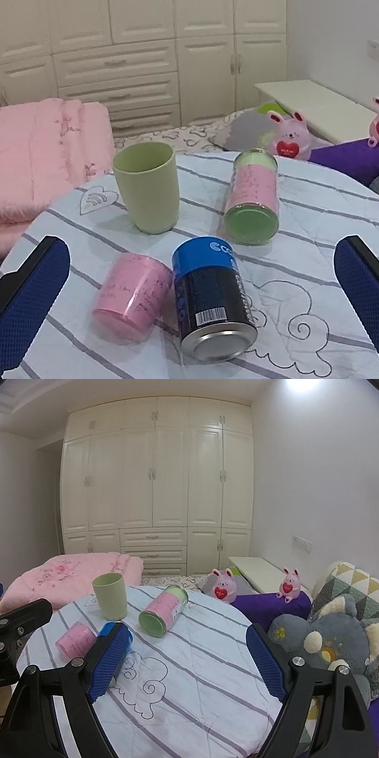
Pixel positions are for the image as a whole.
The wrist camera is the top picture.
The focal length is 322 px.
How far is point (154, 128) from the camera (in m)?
2.142
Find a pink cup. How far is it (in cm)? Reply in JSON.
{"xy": [132, 297], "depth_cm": 25.1}
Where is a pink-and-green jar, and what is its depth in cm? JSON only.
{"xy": [252, 198], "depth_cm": 35.7}
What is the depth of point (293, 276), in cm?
32.3
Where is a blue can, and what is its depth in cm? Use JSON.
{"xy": [213, 300], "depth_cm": 23.8}
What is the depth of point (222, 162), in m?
0.555
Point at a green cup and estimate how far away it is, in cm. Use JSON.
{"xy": [147, 187], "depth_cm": 35.8}
